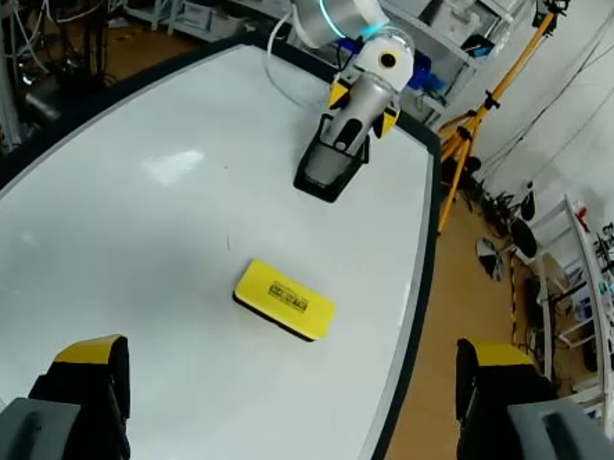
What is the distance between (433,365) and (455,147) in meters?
1.354

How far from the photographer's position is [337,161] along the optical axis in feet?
1.265

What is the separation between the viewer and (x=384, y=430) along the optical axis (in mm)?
287

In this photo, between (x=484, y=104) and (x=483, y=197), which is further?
(x=483, y=197)

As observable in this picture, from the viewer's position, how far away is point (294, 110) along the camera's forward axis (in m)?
0.559

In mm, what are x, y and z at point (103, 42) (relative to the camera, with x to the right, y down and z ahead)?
(-1276, -1174, 1215)

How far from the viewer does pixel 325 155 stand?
15.07 inches

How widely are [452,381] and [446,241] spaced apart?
0.932 m

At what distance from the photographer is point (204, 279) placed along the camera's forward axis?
31.1cm

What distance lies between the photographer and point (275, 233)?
0.381m

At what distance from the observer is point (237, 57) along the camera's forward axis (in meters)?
0.605

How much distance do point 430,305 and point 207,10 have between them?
2.694 meters

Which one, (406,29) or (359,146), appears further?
(406,29)

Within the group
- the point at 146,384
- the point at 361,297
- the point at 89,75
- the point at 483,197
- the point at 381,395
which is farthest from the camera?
the point at 483,197

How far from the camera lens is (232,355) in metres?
0.278

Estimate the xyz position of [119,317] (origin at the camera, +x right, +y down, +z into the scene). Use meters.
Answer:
(-0.192, 0.094, 0.248)

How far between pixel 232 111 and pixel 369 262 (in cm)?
35.1

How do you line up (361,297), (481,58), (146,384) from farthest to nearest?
(481,58) → (361,297) → (146,384)

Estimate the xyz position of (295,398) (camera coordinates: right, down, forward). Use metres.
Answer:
(-0.010, 0.181, 0.277)

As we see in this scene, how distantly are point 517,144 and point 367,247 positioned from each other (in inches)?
97.24

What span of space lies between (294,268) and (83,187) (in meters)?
0.301

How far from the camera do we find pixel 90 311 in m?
0.236

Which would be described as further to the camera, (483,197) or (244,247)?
(483,197)
